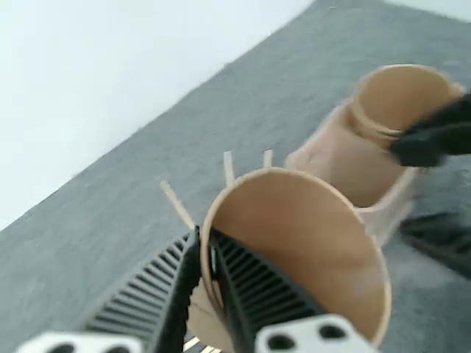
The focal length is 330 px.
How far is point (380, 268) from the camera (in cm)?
12.4
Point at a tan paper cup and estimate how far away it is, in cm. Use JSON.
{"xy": [396, 95], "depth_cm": 28.6}
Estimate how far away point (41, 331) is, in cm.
35.9
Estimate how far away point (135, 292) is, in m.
0.090
